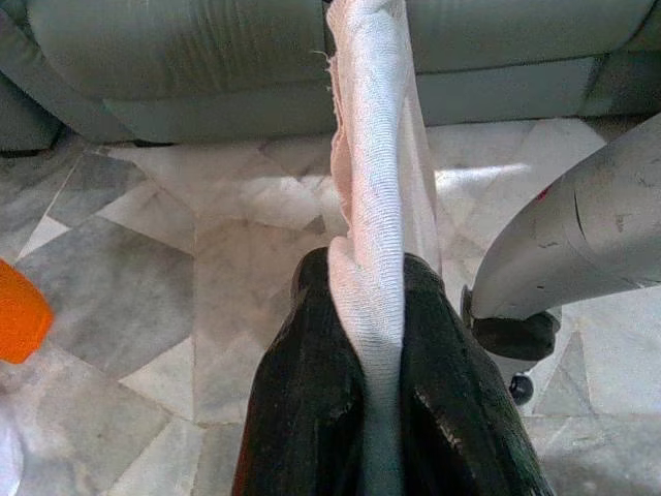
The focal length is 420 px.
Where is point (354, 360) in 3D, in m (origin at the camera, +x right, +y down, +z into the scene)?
(0.003, 0.017, 0.062)

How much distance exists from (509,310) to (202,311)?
2.271ft

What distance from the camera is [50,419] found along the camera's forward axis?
0.849 metres

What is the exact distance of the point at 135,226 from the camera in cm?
103.9

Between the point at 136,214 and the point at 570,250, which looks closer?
the point at 570,250

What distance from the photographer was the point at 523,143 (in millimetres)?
1005

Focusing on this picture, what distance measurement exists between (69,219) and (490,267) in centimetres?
108.5

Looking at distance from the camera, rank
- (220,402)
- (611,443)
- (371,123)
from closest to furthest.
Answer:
1. (371,123)
2. (611,443)
3. (220,402)

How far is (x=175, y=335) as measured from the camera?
0.894m

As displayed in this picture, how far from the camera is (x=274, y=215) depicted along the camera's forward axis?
3.299ft

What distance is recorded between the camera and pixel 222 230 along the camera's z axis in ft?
3.289

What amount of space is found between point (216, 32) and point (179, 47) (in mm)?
80

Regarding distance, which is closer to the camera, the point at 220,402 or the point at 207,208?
the point at 220,402

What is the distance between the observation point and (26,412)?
0.861 m

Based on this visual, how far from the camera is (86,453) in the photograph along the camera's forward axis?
80.8 cm

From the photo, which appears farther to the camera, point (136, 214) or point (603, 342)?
point (136, 214)

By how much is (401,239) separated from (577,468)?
0.808 metres

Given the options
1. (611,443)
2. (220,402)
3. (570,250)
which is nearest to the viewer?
(570,250)

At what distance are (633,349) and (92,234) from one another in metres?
1.202

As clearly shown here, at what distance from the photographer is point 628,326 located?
0.770 metres

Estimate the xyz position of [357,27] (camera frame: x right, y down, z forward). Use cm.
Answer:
(0.5, -4.7, 9.0)

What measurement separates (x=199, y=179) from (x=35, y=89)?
0.407 metres

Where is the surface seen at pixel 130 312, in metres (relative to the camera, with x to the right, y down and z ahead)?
(-0.456, 0.149, 0.932)
